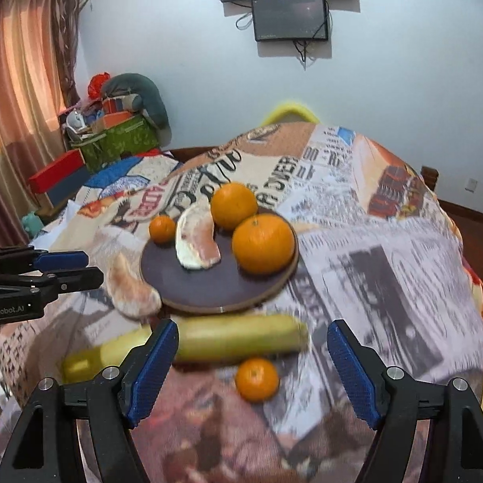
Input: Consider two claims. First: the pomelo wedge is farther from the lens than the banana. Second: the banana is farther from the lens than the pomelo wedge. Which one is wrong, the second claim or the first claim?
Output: The second claim
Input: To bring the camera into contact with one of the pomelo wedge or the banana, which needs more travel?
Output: The pomelo wedge
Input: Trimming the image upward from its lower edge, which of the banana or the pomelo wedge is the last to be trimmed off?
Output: The pomelo wedge
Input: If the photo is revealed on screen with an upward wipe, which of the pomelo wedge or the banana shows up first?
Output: The banana
